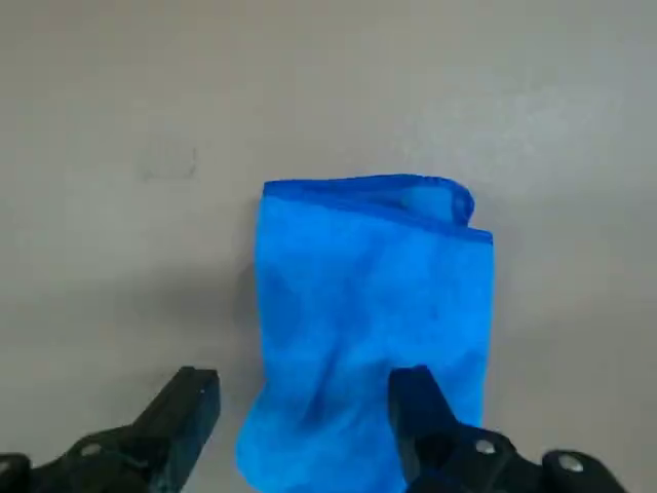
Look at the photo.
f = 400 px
Which of the blue cloth at <369, 328> and the spot at pixel <307, 173> is at the front, depth-wise?

Between the blue cloth at <369, 328> and the spot at pixel <307, 173>, the one more in the foreground is the blue cloth at <369, 328>.

Which has the larger depth value, the spot at pixel <169, 198> or the spot at pixel <384, 183>?

Seen from the camera, of the spot at pixel <169, 198> and the spot at pixel <384, 183> the further one is the spot at pixel <169, 198>.

The spot at pixel <372, 293> — depth, in metres?

As far as I can tell, the spot at pixel <372, 293> is 0.165 m from the camera.

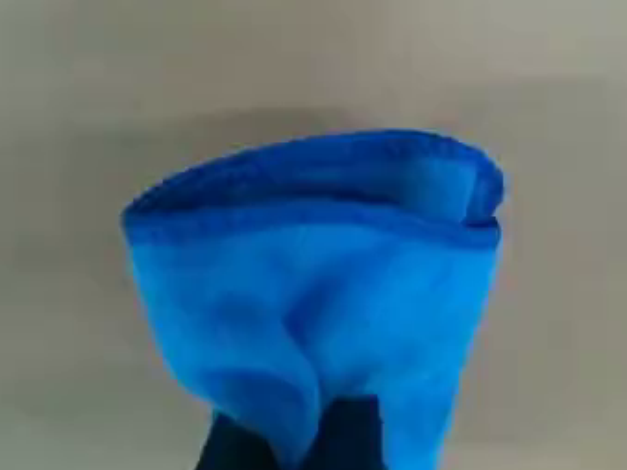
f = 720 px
Which of the blue cloth at <333, 285> and the spot at pixel <544, 182> is at the front, depth-wise?

Between the blue cloth at <333, 285> and the spot at pixel <544, 182>, the one more in the foreground is the blue cloth at <333, 285>.

The spot at pixel <110, 265> — depth, in metres?

As far as I can tell, the spot at pixel <110, 265> is 0.289 m from the camera.

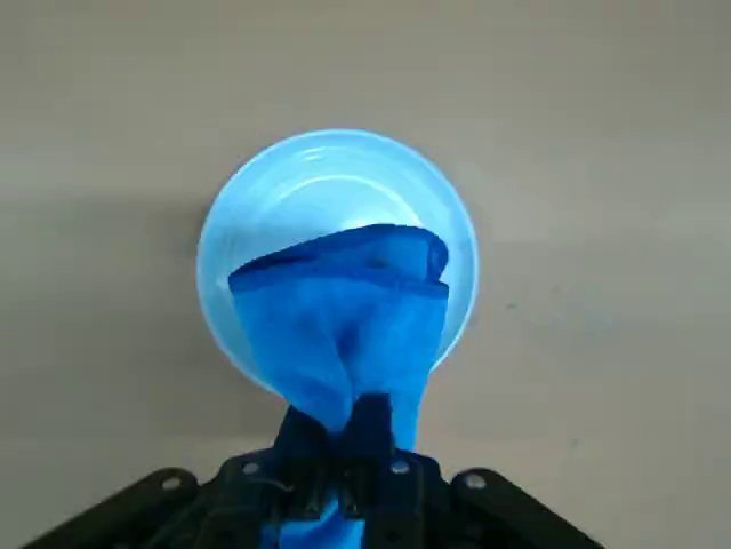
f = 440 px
Which of the plastic plate at <331, 184> and the spot at pixel <616, 528> is at the front, depth-wise?

Between the plastic plate at <331, 184> and the spot at pixel <616, 528>, the one more in the foreground is the plastic plate at <331, 184>.

The spot at pixel <19, 437> — depth, in metres?

As far as I can tell, the spot at pixel <19, 437> is 0.324 m from the camera.

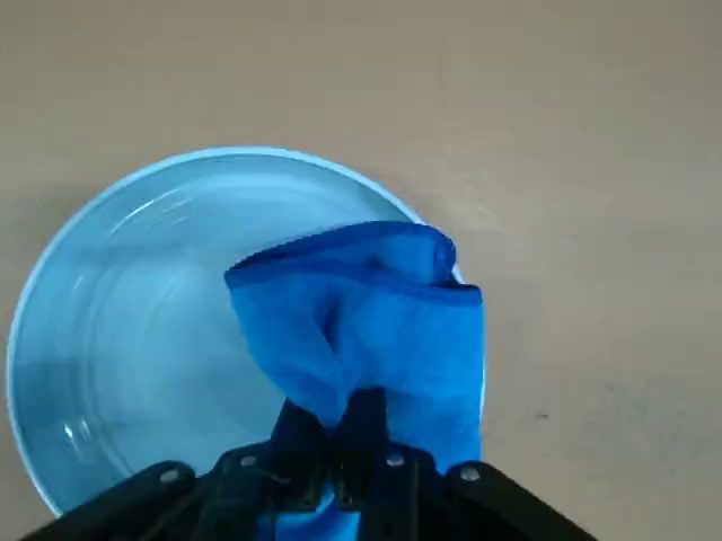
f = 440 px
Which of the light sky-blue plastic plate at <125, 339> and the deep blue cloth at <371, 328> is at the front, depth-wise?

Between the light sky-blue plastic plate at <125, 339> and the deep blue cloth at <371, 328>, the one more in the foreground is the deep blue cloth.

The spot at pixel <82, 246> — depth, in metres?

As far as I can tell, the spot at pixel <82, 246> is 0.179 m from the camera.

